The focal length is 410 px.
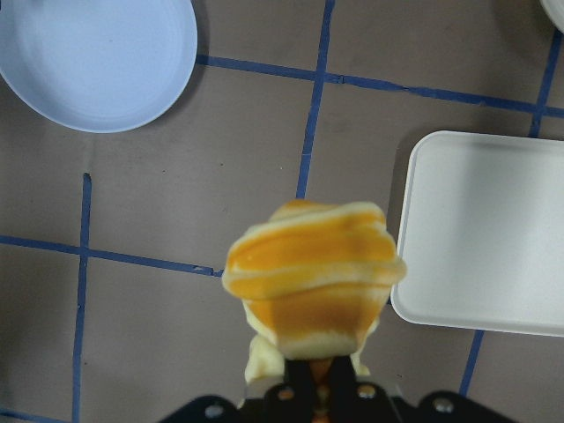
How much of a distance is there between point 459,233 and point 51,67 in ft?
1.592

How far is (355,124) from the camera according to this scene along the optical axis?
445 mm

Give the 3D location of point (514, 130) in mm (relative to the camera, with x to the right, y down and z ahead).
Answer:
(247, -86, 438)

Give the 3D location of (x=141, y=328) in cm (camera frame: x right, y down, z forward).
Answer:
(-17.5, 14.4, 50.4)

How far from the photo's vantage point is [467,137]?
439 mm

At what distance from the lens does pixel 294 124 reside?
44.8 cm

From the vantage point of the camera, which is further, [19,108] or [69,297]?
[69,297]

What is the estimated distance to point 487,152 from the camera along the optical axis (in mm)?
442

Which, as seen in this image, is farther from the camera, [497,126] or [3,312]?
[3,312]

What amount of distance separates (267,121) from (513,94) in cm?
26.2

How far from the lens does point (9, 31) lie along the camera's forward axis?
0.422 m

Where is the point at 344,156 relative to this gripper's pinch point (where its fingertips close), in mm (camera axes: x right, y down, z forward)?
(55, -118, 292)

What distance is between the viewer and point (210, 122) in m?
0.453

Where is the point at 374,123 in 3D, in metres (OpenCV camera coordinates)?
(0.098, -0.095, 0.444)

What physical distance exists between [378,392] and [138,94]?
0.421 m

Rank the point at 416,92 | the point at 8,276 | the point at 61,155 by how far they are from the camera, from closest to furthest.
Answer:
1. the point at 416,92
2. the point at 61,155
3. the point at 8,276

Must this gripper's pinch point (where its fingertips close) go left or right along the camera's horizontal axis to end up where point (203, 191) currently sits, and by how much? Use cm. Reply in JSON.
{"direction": "left", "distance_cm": 10.4}

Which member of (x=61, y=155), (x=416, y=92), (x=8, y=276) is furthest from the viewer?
(x=8, y=276)

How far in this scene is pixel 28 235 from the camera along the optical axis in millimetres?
489

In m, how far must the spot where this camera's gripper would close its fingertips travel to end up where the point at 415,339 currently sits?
0.371

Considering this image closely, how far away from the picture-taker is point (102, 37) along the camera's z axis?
43.9cm

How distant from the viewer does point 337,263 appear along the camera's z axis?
12.7cm

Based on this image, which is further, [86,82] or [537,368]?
[537,368]

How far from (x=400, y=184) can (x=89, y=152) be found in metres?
0.353

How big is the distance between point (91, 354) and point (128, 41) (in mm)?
378

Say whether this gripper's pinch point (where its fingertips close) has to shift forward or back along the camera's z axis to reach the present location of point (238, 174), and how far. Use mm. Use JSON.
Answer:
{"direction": "forward", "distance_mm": 302}

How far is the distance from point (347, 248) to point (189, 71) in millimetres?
353
